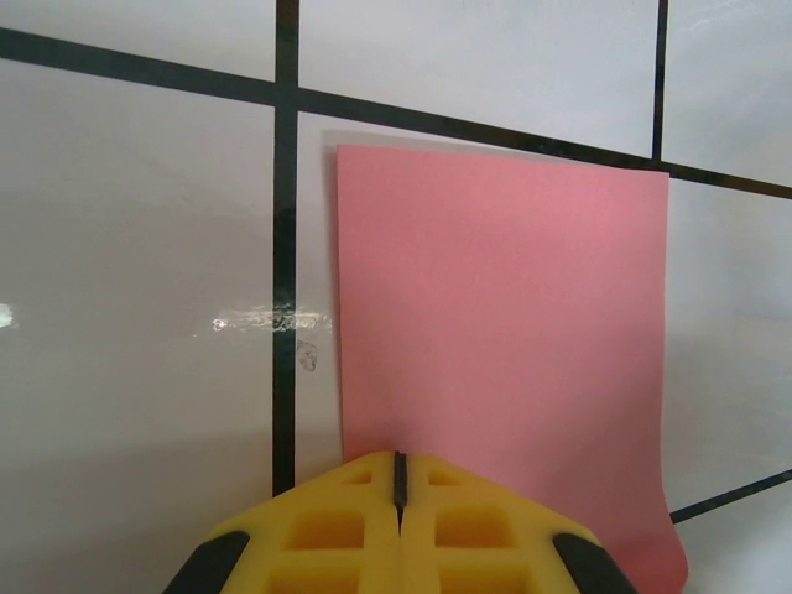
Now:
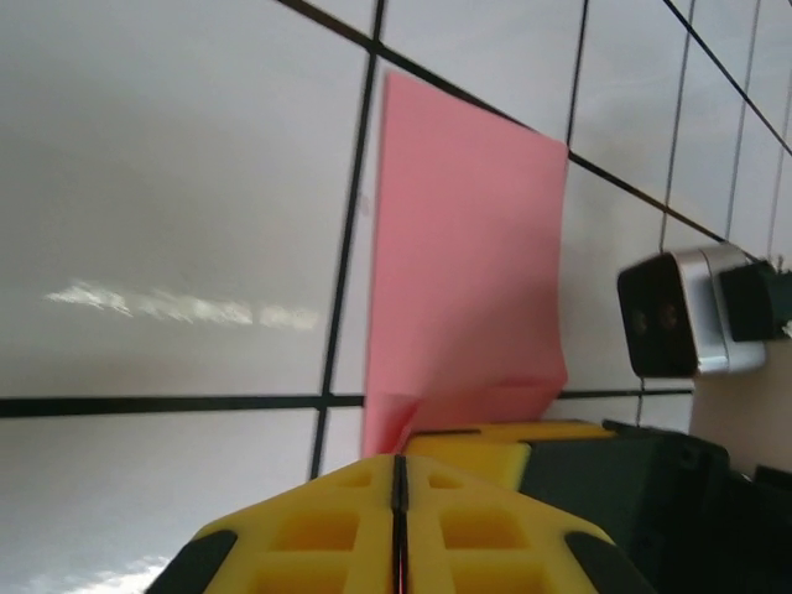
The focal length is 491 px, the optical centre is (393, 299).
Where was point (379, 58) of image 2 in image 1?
[303, 117]
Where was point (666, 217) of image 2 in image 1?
out of view
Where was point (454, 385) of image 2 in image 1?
hidden
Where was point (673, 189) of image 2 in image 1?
out of view
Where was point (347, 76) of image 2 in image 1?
[244, 160]
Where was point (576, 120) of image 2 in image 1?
[669, 111]
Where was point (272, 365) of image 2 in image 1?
out of view
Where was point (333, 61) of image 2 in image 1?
[213, 143]
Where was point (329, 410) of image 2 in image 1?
out of view
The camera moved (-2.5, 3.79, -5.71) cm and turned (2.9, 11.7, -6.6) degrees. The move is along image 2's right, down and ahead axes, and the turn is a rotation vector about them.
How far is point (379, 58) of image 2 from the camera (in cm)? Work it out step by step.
In image 1: (303, 117)
Lens distortion: small
Corrected for the turn = (303, 117) rotated by (-2.9, -11.7, 6.6) degrees = (218, 120)
Parallax in x = 218 - 379 = -161 px
Pixels from centre = 218 - 393 = -175 px
Depth = (focal length * move right - pixels from centre * move ahead) / parallax = (491 * (-2.5) - (-175) * (-5.71)) / (-161) = (-1227.5 - 999.25) / (-161) = -2226.75 / (-161) = 13.8 cm
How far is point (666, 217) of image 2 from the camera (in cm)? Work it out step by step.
In image 1: out of view, so can't triangulate
Depth by eye ≈ 26.4 cm
